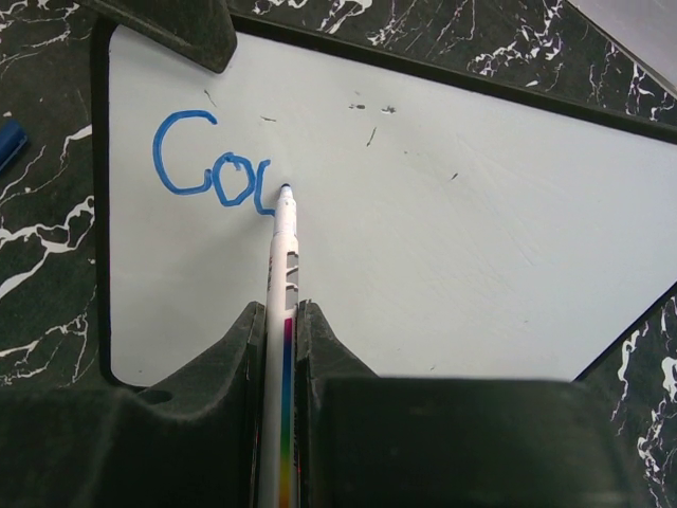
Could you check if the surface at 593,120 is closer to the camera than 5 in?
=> No.
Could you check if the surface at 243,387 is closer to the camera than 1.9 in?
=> No.
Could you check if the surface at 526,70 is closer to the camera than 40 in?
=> Yes.
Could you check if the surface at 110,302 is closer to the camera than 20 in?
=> Yes.
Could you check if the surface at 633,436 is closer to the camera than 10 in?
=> No.
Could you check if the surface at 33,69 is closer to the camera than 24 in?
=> Yes.
